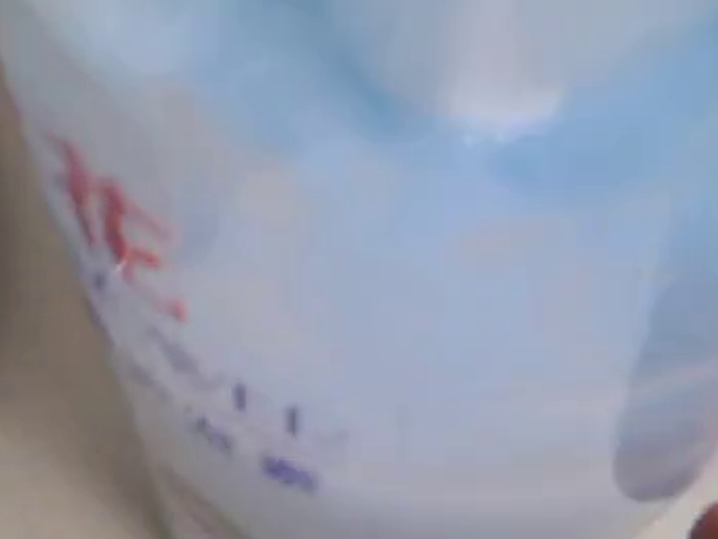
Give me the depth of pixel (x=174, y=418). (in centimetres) About 9.6 cm
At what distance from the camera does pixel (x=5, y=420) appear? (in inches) About 8.4 in
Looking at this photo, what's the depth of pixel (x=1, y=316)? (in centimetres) About 22.5 cm
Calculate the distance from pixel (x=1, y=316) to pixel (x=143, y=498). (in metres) About 0.055 m
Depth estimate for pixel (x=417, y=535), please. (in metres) About 0.106 m
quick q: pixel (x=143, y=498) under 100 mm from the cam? No
